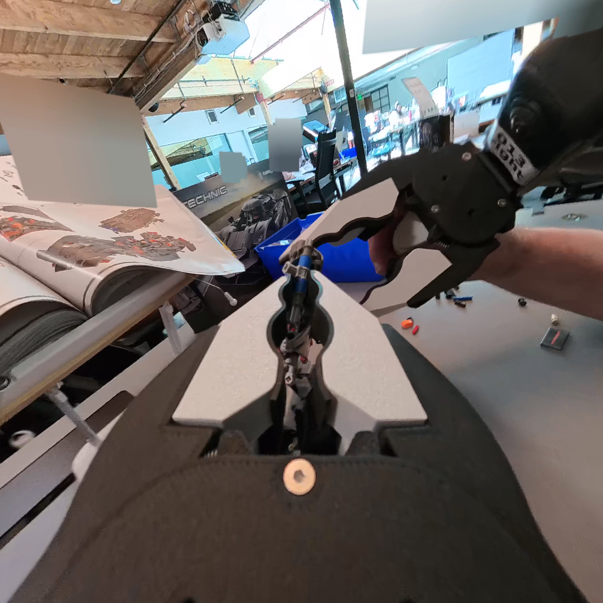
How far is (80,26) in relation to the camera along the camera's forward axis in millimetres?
3330

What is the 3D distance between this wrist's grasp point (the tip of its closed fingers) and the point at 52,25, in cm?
546.7

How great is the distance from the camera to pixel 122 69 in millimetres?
4689

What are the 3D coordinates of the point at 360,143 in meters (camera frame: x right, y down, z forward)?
(0.336, -0.894, 1.436)

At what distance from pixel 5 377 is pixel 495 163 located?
38.4 centimetres

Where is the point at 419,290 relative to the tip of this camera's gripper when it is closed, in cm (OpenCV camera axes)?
(8.2, 0.7, 2.5)

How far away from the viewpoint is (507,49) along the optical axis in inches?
148.04

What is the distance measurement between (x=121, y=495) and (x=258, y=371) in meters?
0.039

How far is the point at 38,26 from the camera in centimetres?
304.1

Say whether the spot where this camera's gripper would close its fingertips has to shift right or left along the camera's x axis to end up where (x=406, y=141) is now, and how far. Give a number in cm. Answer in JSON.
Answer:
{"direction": "right", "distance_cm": 197.0}

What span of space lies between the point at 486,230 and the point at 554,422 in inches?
7.12

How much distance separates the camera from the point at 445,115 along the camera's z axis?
144.9 cm

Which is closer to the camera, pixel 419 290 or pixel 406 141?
pixel 419 290

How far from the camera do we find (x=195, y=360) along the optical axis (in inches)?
3.14

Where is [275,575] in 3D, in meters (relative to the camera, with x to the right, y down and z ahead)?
(-0.004, 0.041, 0.038)

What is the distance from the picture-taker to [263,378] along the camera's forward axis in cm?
7.4

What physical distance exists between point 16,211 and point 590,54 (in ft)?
1.475

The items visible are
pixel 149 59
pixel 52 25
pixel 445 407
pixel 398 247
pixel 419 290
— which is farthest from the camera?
pixel 149 59

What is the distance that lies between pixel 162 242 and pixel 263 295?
1.059 feet

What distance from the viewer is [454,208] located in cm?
17.4

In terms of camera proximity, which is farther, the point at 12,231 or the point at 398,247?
the point at 12,231

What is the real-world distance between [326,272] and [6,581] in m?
0.551

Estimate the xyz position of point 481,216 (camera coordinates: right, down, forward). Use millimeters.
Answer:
(122, -57, 170)

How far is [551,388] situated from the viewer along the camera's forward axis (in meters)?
0.238

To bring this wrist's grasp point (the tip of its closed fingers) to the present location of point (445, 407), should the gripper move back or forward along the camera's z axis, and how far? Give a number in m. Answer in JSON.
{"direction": "back", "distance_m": 0.086}

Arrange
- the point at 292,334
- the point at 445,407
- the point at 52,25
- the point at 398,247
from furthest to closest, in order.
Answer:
the point at 52,25 > the point at 398,247 > the point at 292,334 > the point at 445,407

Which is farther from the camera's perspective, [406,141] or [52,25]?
[406,141]
